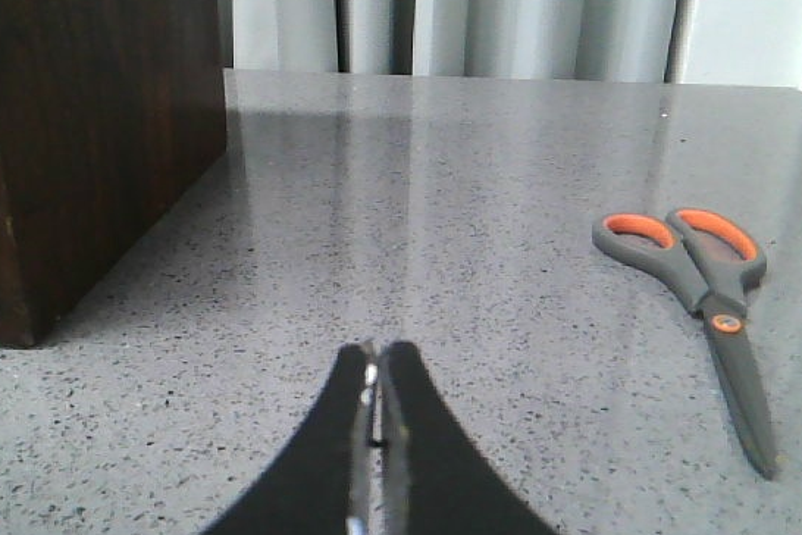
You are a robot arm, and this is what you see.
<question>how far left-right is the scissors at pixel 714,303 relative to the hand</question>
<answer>14.5 cm right</answer>
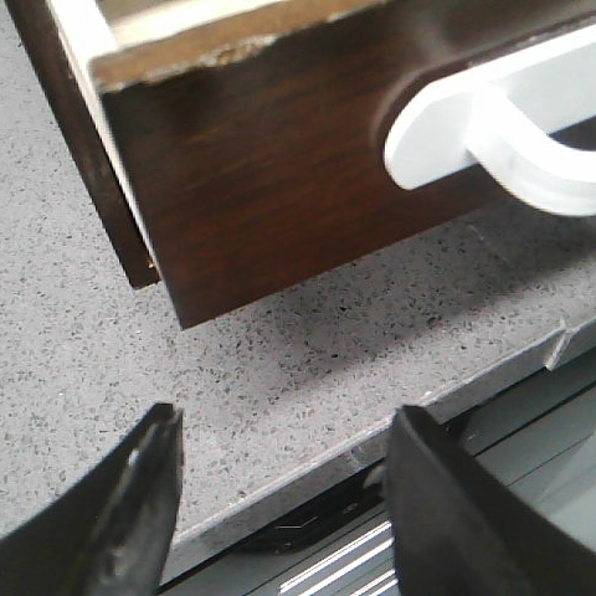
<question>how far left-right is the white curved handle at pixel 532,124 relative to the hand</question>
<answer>5.4 cm right</answer>
